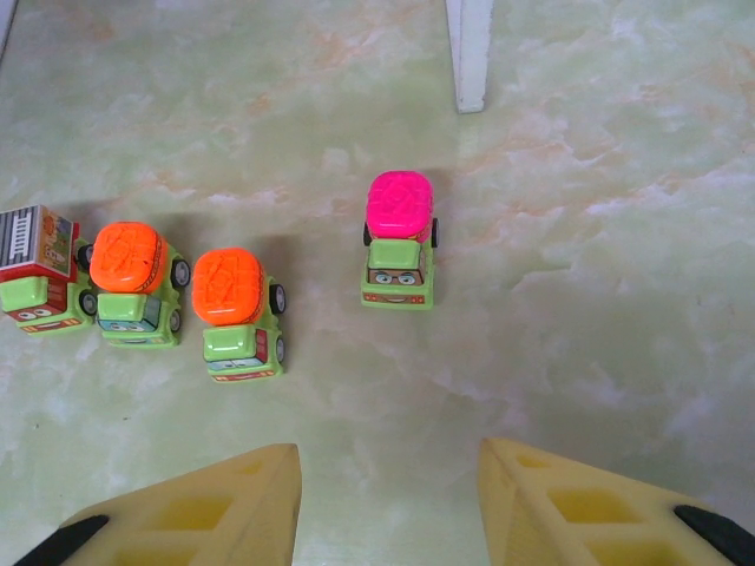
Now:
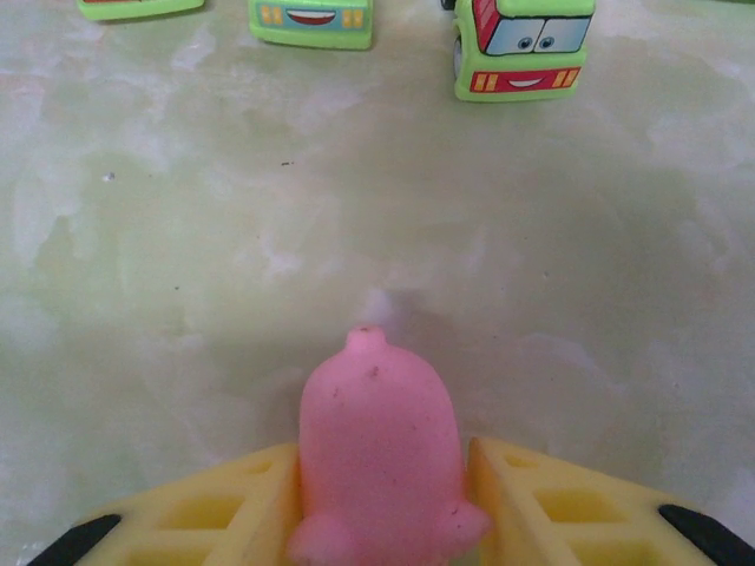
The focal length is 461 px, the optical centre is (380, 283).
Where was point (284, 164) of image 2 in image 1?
[125, 419]
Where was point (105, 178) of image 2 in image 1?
[34, 427]
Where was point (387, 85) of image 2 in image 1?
[186, 367]
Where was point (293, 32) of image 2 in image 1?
[130, 344]
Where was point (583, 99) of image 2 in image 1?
[295, 373]
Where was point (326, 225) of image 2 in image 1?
[142, 457]
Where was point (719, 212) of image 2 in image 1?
[367, 449]
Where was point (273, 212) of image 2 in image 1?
[116, 449]
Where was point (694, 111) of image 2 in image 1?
[361, 379]
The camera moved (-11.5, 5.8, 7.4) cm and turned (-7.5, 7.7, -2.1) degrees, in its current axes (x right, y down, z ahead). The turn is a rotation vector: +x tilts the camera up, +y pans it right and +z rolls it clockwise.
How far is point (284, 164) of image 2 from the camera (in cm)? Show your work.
Match in image 1: (125, 419)
Lens distortion: small
Without the rotation = (125, 419) rotated by (7.5, -7.7, 2.1) degrees = (42, 353)
Shift in x = 42 - 284 = -242 px
Pixels from centre = 42 - 380 = -338 px
Depth = (focal length * move right - pixels from centre * move ahead) / shift = (461 * (-11.5) - (-338) * 7.4) / (-242) = (-5301.5 - (-2501.2)) / (-242) = -2800.3 / (-242) = 11.6 cm
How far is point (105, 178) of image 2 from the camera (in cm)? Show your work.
Match in image 1: (34, 427)
Lens distortion: small
Without the rotation = (34, 427) rotated by (7.5, -7.7, 2.1) degrees = (-65, 361)
Shift in y = 361 - 178 = 183 px
Pixels from centre = 361 - 283 = 78 px
Depth = (focal length * move down - pixels from centre * move ahead) / shift = (461 * 5.8 - 78 * 7.4) / 183 = (2673.8 - 577.2) / 183 = 2096.6 / 183 = 11.5 cm
